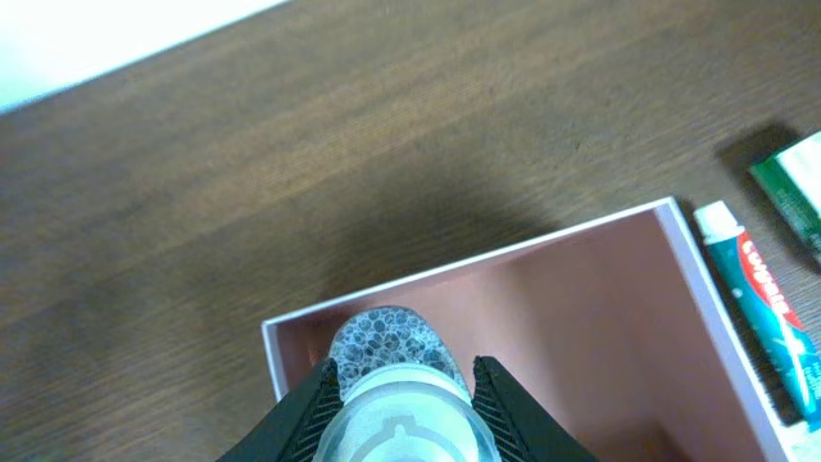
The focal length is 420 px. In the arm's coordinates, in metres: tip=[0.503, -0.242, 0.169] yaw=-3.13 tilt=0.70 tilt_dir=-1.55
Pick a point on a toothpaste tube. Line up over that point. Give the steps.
Toothpaste tube: at (779, 329)
Where the gripper would land: (407, 379)
Error right in the picture ~ 0.221 m
Error up in the picture ~ 0.014 m
Picture right, in the arm's axes = (cos(yaw), sin(yaw)) = (cos(-3.13), sin(-3.13)) = (-1.000, -0.012)
Picture up, in the arm's axes = (-sin(yaw), cos(yaw)) = (0.012, -1.000)
Move = error right * picture right + error up * picture up = 0.221 * (-1.000, -0.012) + 0.014 * (0.012, -1.000) = (-0.221, -0.017) m
New position = tip + move = (0.503, -0.242) + (-0.221, -0.017) = (0.282, -0.259) m
Distance to move = sqrt((-0.221)**2 + (-0.017)**2) = 0.222 m
Lined up before moving (within 0.02 m)? 0.222 >= 0.02, so no
